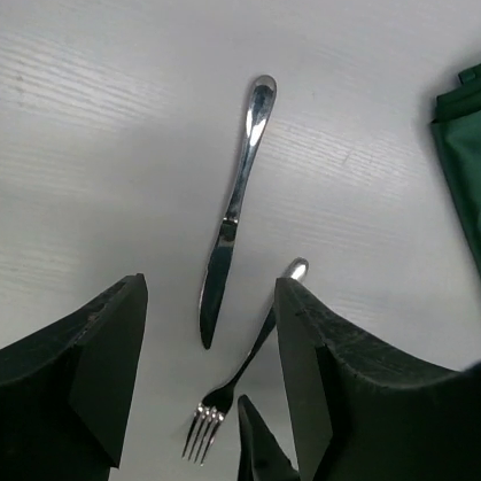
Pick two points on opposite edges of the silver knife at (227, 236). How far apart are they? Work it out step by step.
Real size ≈ 18.2 cm
Edges: (202, 339), (267, 76)
Apparent size = √((267 − 202)² + (339 − 76)²) = 271 px
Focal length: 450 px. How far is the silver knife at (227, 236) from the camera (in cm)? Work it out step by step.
Distance = focal length × real size ÷ apparent size = 450 × 18.2 ÷ 271 = 30.2 cm
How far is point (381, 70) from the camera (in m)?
0.304
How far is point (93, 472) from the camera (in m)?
0.092
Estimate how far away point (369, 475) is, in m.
0.061
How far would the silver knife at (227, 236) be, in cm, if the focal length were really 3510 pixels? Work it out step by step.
Distance = focal length × real size ÷ apparent size = 3510 × 18.2 ÷ 271 = 235.7 cm
